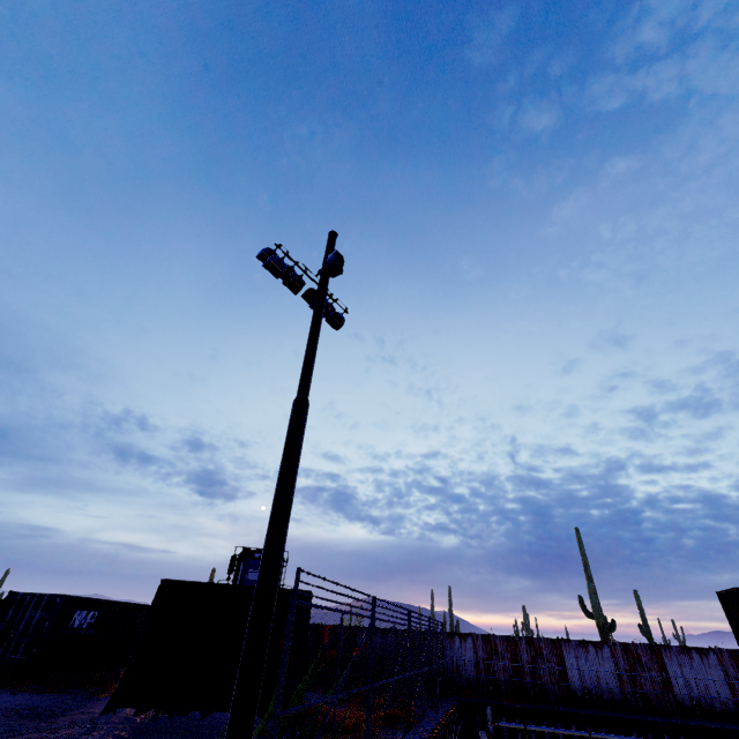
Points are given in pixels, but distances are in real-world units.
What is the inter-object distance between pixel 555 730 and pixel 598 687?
15.6 meters

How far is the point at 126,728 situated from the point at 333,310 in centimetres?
1094

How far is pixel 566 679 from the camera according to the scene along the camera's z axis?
16.5 m

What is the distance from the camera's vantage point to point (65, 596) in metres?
13.8

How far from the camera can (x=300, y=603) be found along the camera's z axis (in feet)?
16.7

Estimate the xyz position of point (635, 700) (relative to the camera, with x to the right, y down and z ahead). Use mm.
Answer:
(11221, 13947, 15578)

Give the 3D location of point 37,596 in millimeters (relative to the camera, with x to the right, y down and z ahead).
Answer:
(-12389, 8467, 13789)

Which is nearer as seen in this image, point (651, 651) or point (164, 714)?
point (164, 714)

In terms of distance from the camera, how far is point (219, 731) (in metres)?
8.39

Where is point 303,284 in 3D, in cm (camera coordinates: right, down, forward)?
(-170, -217, 945)

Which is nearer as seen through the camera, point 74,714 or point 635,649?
point 74,714

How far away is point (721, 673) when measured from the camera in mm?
15344

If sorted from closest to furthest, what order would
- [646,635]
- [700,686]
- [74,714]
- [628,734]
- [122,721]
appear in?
[122,721] < [74,714] < [628,734] < [700,686] < [646,635]

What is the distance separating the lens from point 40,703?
9.95 m

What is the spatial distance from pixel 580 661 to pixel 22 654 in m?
22.1

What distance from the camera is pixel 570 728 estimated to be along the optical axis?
14.0m

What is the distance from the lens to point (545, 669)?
16891 millimetres

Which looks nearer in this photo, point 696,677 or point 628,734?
point 628,734

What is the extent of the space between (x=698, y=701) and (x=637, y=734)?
13.1 ft

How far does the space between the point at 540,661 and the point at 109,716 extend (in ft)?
56.5

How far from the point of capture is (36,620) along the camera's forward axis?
1330 centimetres

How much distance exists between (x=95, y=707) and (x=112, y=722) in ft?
8.21

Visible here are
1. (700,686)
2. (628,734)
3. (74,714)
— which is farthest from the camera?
(700,686)
